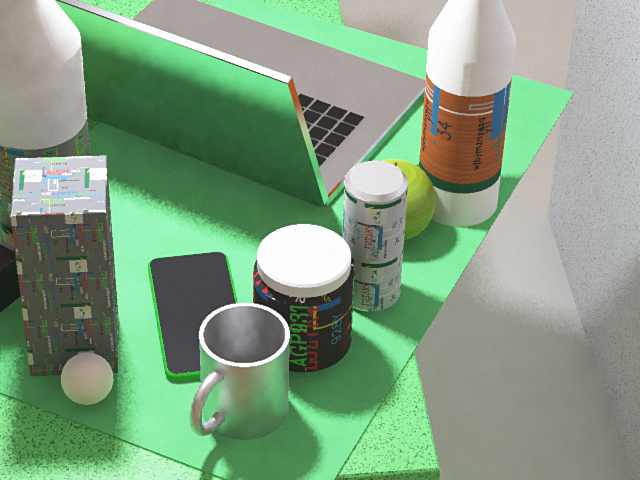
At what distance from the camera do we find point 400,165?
160.7 centimetres

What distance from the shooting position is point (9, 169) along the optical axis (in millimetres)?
1496

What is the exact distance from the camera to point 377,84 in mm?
1794

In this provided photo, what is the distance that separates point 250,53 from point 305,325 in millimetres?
454

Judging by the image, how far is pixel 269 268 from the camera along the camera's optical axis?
1452 mm

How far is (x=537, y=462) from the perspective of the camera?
223.6 centimetres

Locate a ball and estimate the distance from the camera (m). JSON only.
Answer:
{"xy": [87, 378], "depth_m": 1.446}

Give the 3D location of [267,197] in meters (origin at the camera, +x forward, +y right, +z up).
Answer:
(1.678, -0.049, 0.040)

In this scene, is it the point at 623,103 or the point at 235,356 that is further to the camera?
the point at 623,103

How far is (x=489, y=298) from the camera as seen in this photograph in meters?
2.458

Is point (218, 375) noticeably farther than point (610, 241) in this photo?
No

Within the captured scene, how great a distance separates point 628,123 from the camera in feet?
7.010

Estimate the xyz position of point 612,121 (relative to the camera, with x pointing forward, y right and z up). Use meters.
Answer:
(2.208, 0.362, 0.147)

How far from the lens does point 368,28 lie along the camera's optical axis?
9.635 feet

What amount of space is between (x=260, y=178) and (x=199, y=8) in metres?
0.288

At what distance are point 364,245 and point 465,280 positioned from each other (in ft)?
3.249

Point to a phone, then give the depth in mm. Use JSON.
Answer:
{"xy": [187, 305], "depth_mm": 1554}

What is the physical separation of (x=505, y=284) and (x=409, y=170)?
2.964 ft

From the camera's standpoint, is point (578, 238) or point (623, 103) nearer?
point (623, 103)
